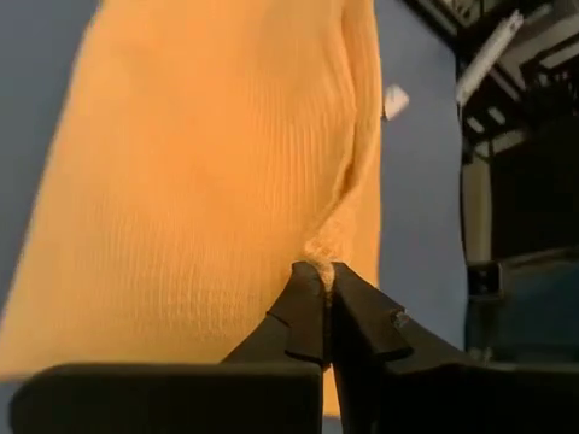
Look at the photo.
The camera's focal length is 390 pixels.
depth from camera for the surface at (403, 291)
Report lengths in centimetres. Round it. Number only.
41
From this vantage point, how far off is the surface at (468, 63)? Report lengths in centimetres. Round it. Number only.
65
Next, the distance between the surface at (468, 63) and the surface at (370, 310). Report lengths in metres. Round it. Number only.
0.70
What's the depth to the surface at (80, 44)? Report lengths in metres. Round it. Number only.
0.27
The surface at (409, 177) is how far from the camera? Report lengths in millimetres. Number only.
472
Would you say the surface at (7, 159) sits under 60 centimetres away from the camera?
Yes.
